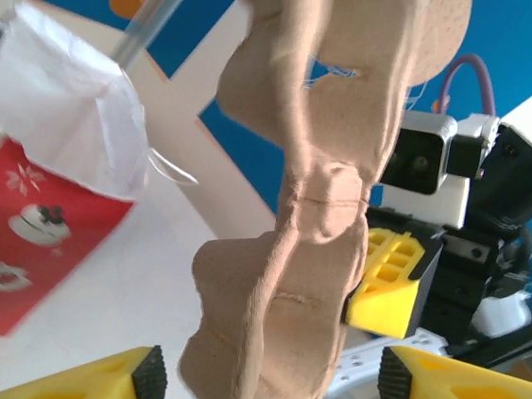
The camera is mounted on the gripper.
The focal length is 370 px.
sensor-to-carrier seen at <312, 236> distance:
11.9 cm
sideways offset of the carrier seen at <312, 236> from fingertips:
right by 1.3 cm
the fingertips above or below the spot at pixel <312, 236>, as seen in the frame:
below
